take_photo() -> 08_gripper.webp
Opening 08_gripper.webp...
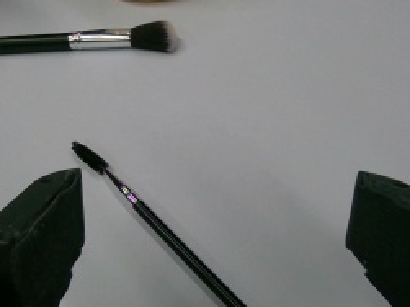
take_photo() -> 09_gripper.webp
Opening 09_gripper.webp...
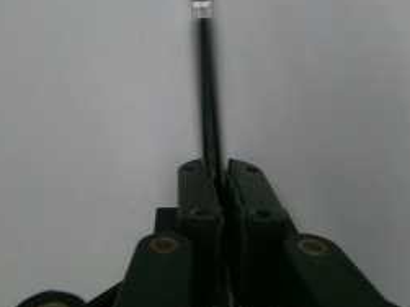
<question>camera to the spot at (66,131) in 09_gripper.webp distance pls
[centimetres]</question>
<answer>about 11 cm</answer>
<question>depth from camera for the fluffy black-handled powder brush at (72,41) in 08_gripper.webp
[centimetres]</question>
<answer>about 26 cm</answer>
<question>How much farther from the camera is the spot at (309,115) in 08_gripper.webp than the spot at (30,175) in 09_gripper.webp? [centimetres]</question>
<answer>11 cm</answer>
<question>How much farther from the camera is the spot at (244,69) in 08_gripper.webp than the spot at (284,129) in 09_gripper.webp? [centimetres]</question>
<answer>13 cm</answer>
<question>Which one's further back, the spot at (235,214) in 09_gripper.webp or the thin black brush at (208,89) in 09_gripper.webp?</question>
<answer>the thin black brush at (208,89) in 09_gripper.webp</answer>
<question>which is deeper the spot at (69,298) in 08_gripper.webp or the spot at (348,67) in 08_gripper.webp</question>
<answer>the spot at (348,67) in 08_gripper.webp</answer>
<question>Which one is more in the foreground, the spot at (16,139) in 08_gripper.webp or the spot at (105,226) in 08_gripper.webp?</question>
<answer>the spot at (105,226) in 08_gripper.webp</answer>
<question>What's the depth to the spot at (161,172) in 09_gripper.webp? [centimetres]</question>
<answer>about 11 cm</answer>
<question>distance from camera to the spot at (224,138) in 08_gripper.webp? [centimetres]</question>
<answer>about 21 cm</answer>
